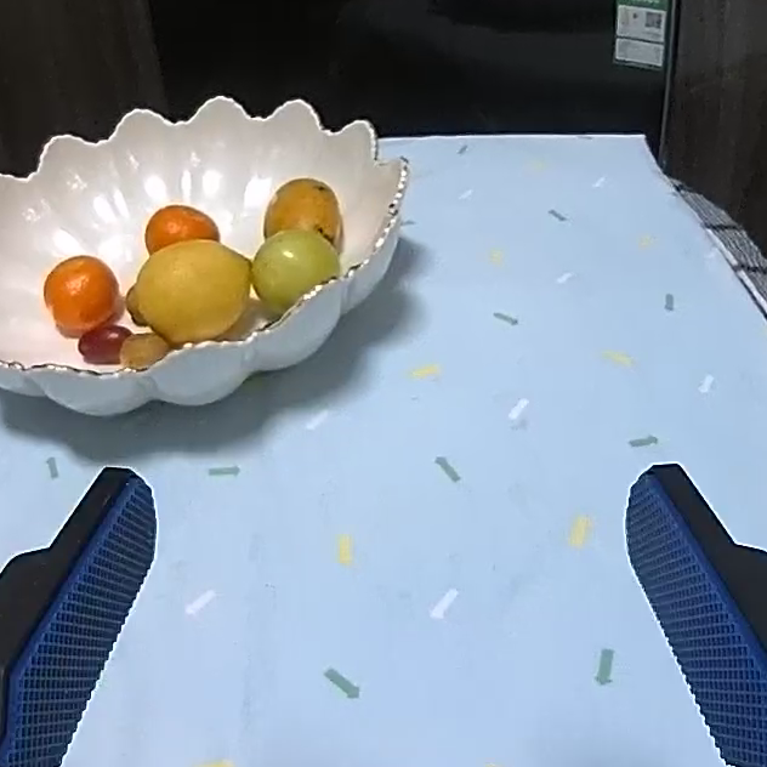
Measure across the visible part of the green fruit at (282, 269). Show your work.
Actual size ≈ 4.5 cm
Edges: (255, 289), (325, 240)
Size in the image = sqrt((325 - 255)^2 + (289 - 240)^2) = 85 px
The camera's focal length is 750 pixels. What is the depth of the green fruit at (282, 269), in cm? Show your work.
Distance = focal length * actual size / size in the image = 750 * 4.5 / 85 = 39.7 cm
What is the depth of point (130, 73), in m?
0.866
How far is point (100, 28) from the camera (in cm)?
80.8
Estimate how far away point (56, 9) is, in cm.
74.2
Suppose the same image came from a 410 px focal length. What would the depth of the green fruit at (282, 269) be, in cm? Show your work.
Distance = focal length * actual size / size in the image = 410 * 4.5 / 85 = 21.7 cm
